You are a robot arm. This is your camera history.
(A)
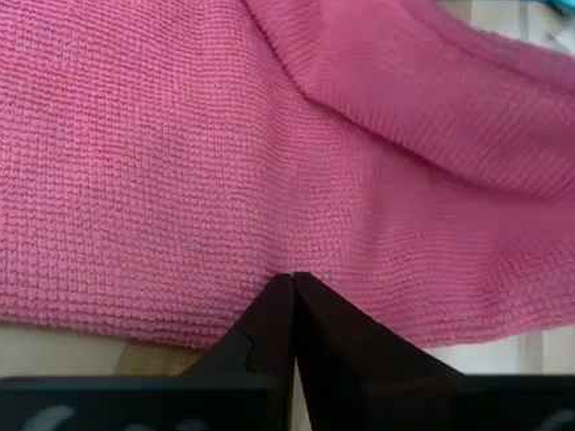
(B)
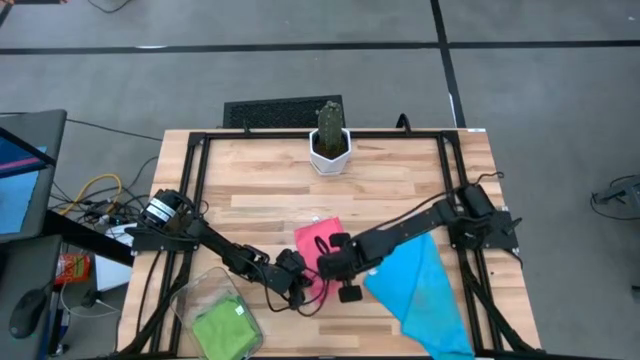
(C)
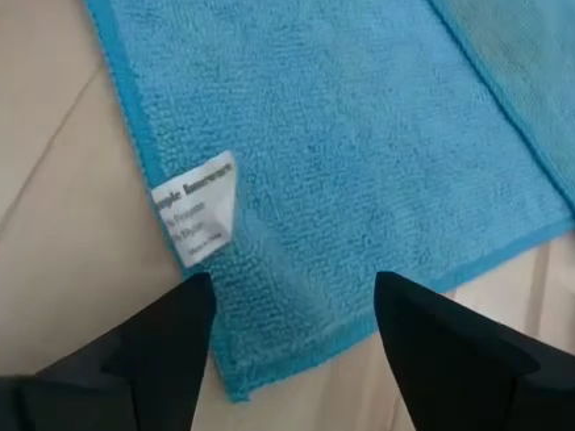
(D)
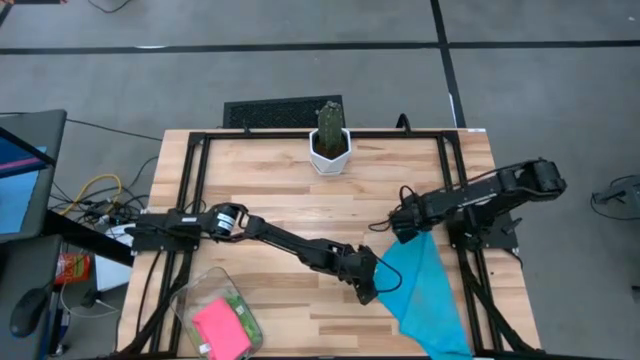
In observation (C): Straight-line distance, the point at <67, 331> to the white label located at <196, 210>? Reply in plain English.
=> Somewhere around 0.040 m.
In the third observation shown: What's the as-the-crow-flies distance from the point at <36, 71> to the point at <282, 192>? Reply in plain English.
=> 0.067 m or so.
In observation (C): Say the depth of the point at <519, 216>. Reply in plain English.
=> Estimated at 0.162 m.
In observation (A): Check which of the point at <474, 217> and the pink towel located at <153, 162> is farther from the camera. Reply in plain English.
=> The more distant is the point at <474, 217>.
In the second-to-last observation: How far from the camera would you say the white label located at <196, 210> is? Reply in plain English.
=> I'd say 0.104 m.
